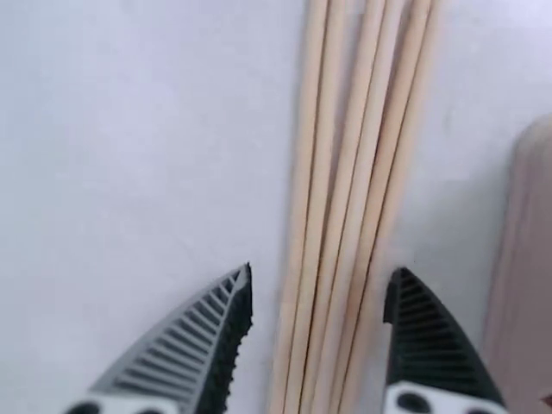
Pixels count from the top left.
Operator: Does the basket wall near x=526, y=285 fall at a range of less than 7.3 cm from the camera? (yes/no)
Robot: No
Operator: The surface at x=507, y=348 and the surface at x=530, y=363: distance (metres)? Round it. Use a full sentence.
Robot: distance from the surface at x=507, y=348 to the surface at x=530, y=363 is roughly 0.01 m
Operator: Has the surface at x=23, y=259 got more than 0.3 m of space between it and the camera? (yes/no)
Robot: No
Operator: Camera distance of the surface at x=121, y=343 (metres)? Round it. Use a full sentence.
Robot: The range from the camera to the surface at x=121, y=343 is 0.15 m.
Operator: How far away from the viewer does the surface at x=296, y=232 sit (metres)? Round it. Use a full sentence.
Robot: The surface at x=296, y=232 has a depth from the camera of 0.14 m.
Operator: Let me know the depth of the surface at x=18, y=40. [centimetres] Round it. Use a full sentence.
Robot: The distance between the lens and the surface at x=18, y=40 is 13 cm.
